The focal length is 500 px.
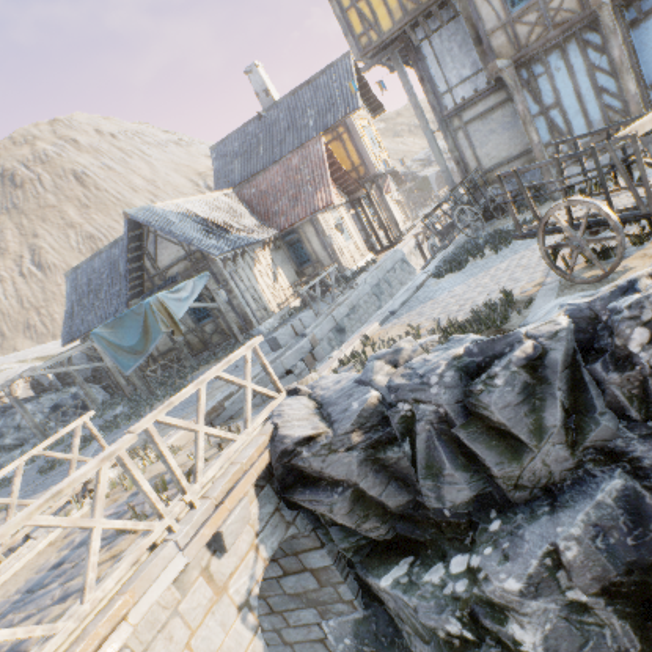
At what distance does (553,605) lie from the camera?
5.42m

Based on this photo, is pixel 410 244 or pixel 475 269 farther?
pixel 410 244

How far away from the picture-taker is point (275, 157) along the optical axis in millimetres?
28457

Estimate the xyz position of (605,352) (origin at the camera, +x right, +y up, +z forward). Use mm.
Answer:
(3120, -302, 5300)

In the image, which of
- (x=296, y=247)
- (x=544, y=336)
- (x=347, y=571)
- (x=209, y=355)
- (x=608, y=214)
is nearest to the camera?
(x=544, y=336)

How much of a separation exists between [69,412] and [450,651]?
23.5 m

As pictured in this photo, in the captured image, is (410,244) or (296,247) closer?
(296,247)

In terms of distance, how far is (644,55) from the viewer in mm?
13841

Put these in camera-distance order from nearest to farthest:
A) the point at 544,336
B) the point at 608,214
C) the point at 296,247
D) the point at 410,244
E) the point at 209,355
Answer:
the point at 544,336
the point at 608,214
the point at 209,355
the point at 296,247
the point at 410,244

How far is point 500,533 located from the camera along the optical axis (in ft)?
19.8

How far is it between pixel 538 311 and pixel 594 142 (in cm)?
1028

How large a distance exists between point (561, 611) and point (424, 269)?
10607 millimetres

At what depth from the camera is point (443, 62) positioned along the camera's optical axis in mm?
17368

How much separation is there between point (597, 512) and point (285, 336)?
9898 mm

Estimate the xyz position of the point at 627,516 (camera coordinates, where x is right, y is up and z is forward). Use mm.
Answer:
(3434, -2164, 5255)

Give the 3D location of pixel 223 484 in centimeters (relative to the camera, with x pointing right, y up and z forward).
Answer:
(-124, -199, 626)

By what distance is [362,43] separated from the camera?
1793cm

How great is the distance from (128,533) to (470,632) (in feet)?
15.0

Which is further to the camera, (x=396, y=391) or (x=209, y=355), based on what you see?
(x=209, y=355)

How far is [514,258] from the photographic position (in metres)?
10.5

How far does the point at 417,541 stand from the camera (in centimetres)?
724

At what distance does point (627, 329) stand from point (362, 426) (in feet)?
11.3

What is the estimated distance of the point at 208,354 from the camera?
70.1ft
